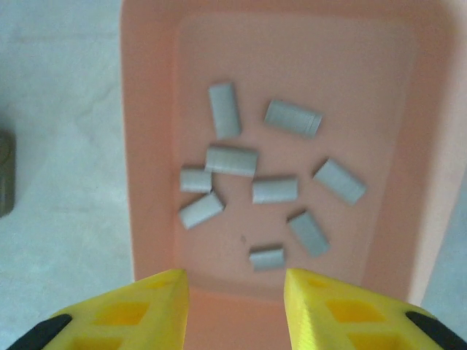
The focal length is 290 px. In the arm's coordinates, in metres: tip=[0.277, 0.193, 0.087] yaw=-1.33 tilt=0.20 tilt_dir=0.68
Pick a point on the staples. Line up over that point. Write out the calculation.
Staples: pixel (231, 161)
Going straight down, the gripper lands at: (245, 201)
Error right in the picture ≈ -0.007 m
Error up in the picture ≈ 0.024 m
Picture right, in the arm's axes = (cos(yaw), sin(yaw)) = (cos(-1.33), sin(-1.33)) = (0.238, -0.971)
Picture up, in the arm's axes = (-sin(yaw), cos(yaw)) = (0.971, 0.238)
Move = error right × picture right + error up × picture up = -0.007 × (0.238, -0.971) + 0.024 × (0.971, 0.238) = (0.022, 0.013) m
New position = tip + move = (0.277, 0.193) + (0.022, 0.013) = (0.299, 0.206) m
Length of the move = √(0.022² + 0.013²) = 0.026 m
Lined up before moving (within 0.02 m)? 0.026 ≥ 0.02, so no
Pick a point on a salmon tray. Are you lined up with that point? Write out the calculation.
Salmon tray: pixel (149, 109)
Going straight down, the gripper lands at: (245, 201)
Error right in the picture ≈ -0.050 m
Error up in the picture ≈ 0.052 m
Picture right, in the arm's axes = (cos(yaw), sin(yaw)) = (cos(-1.33), sin(-1.33)) = (0.238, -0.971)
Picture up, in the arm's axes = (-sin(yaw), cos(yaw)) = (0.971, 0.238)
Move = error right × picture right + error up × picture up = -0.050 × (0.238, -0.971) + 0.052 × (0.971, 0.238) = (0.039, 0.061) m
New position = tip + move = (0.277, 0.193) + (0.039, 0.061) = (0.316, 0.254) m
Length of the move = √(0.039² + 0.061²) = 0.072 m
Lined up (within 0.02 m)? 0.072 ≥ 0.02, so no
